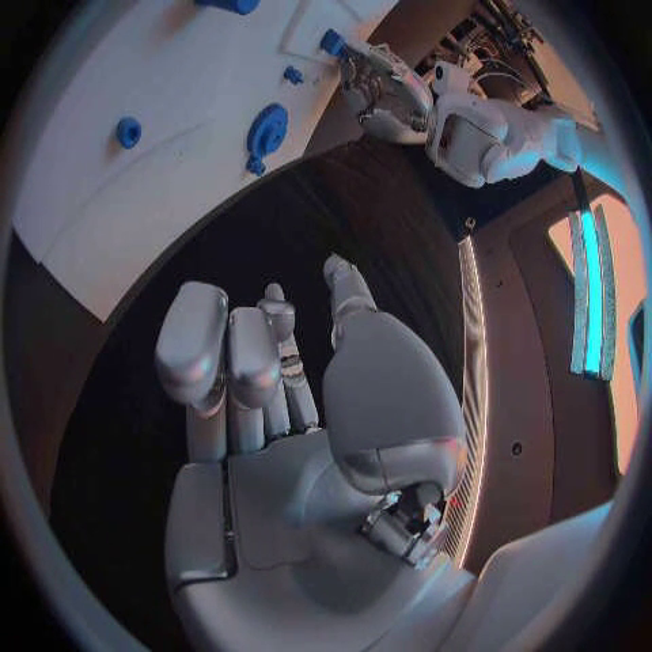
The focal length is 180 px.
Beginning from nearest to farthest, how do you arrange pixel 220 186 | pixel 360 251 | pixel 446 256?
pixel 220 186
pixel 360 251
pixel 446 256

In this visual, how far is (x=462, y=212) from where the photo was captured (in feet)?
6.112

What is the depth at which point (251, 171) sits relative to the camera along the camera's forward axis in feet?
0.650

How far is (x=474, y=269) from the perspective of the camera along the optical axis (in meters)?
1.765

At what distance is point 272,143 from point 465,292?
2425mm

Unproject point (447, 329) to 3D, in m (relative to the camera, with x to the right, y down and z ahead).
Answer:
(1.080, 0.032, 1.367)

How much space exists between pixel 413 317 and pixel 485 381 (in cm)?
105.3

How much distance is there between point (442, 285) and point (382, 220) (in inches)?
32.88

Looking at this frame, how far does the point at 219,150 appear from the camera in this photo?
0.447 feet

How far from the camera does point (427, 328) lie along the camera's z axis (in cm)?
115.1

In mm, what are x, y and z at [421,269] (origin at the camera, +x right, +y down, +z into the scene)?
(753, -335, 1248)

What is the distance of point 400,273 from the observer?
1.059 meters

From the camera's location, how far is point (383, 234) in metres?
1.040

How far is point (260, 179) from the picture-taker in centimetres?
24.7

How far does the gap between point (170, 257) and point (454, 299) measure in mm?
2107

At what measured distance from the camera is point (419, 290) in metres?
1.166

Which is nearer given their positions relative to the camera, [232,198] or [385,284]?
[232,198]

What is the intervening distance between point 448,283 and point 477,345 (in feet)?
1.956

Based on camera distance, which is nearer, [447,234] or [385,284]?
[385,284]

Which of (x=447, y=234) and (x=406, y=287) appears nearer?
(x=406, y=287)

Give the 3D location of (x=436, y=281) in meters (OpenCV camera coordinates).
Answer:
(0.986, -0.297, 1.387)

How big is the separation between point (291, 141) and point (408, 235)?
4.077 ft

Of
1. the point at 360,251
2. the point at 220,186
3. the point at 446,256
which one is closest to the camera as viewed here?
the point at 220,186
